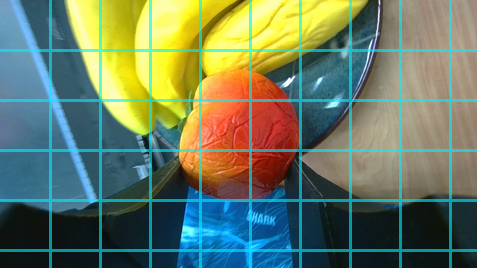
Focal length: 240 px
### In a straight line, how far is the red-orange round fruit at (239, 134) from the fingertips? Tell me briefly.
Around 41mm to the red-orange round fruit at (239, 134).

